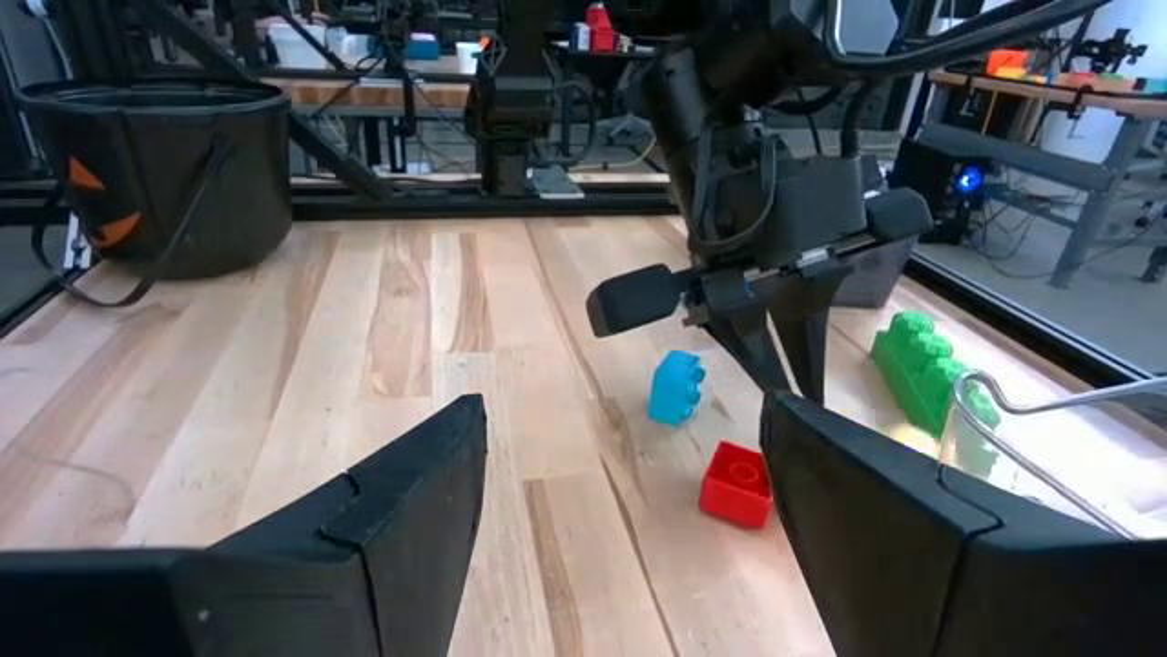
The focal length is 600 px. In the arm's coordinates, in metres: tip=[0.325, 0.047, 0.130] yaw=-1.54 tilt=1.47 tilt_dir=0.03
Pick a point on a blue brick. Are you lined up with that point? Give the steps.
Blue brick: at (679, 387)
Spot straight below the gripper: below the image
Offset right in the image ≈ 0.045 m
Offset up in the image ≈ 0.197 m
Image right, in the arm's axes = (cos(yaw), sin(yaw)) = (cos(-1.54), sin(-1.54)) = (0.031, -1.000)
Image up, in the arm's axes = (-sin(yaw), cos(yaw)) = (1.000, 0.031)
Move = offset right × image right + offset up × image up = 0.045 × (0.031, -1.000) + 0.197 × (1.000, 0.031) = (0.198, -0.039) m
Goal = tip + move = (0.325, 0.047) + (0.198, -0.039) = (0.523, 0.008) m
Length of the move = √(0.198² + (-0.039)²) = 0.202 m
Lined up (within 0.02 m)? 0.202 ≥ 0.02, so no
